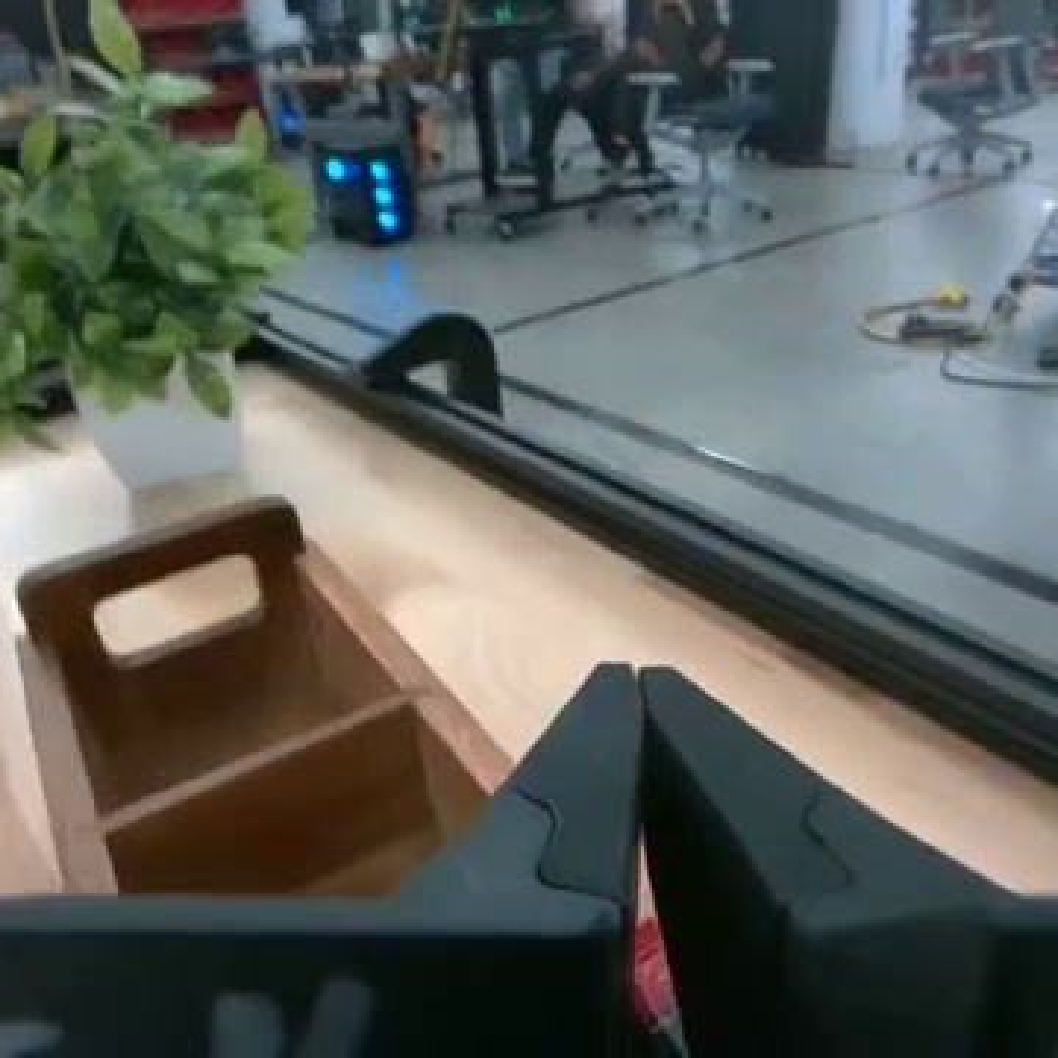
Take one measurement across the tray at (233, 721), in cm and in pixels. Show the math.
Actual size ~ 8.3 cm
Edge pixels: (36, 751), (434, 673)
Size in pixels = sqrt((434 - 36)**2 + (751 - 673)**2) = 406 px
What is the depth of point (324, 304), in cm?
383.4
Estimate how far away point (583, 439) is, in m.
2.559
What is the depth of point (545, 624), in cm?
30.8
